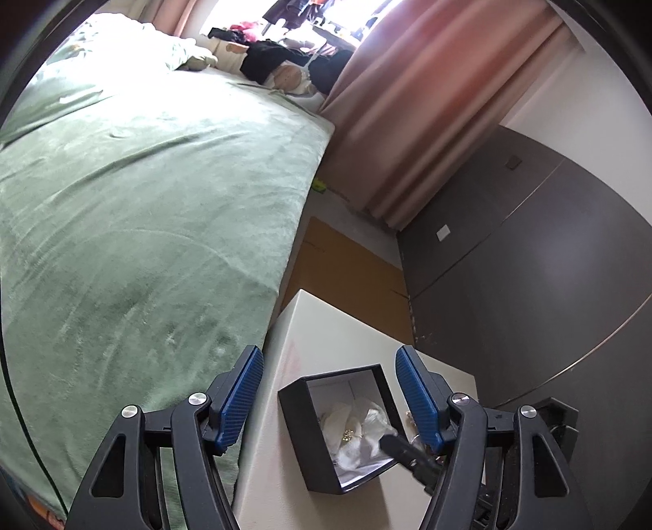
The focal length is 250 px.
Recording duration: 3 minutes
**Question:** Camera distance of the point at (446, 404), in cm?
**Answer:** approximately 7.3 centimetres

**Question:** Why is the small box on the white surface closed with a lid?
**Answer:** The small box is not closed; it is open, and its contents are visible.

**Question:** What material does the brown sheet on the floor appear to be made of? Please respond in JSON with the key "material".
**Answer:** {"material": "cardboard"}

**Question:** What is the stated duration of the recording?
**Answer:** 3 minutes

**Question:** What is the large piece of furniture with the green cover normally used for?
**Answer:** Sleeping or resting

